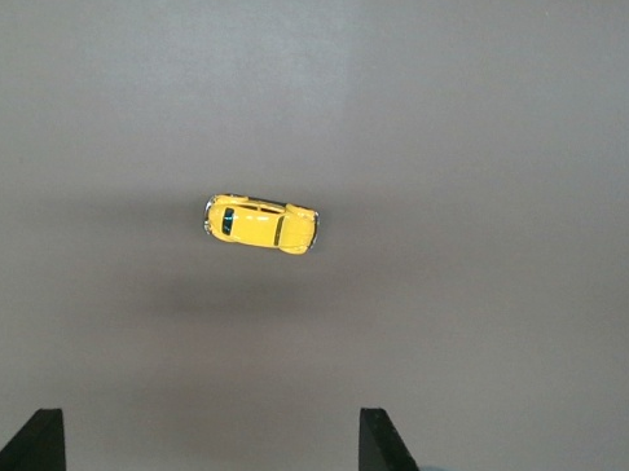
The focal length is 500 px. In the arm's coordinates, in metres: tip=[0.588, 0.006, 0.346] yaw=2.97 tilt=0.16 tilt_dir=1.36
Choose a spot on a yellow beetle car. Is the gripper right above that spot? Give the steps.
Yellow beetle car: pixel (247, 220)
Spot straight below the gripper: (235, 209)
Gap right in the picture ≈ 0.012 m
Gap up in the picture ≈ -0.011 m
Picture right, in the arm's axes = (cos(yaw), sin(yaw)) = (cos(2.97), sin(2.97)) = (-0.985, 0.171)
Picture up, in the arm's axes = (-sin(yaw), cos(yaw)) = (-0.171, -0.985)
Move = gap right × picture right + gap up × picture up = 0.012 × (-0.985, 0.171) + (-0.011) × (-0.171, -0.985) = (-0.010, 0.013) m
New position = tip + move = (0.588, 0.006) + (-0.010, 0.013) = (0.578, 0.019) m
Length of the move = √((-0.010)² + 0.013²) = 0.016 m
Lined up (within 0.02 m)? 0.016 < 0.02, so yes
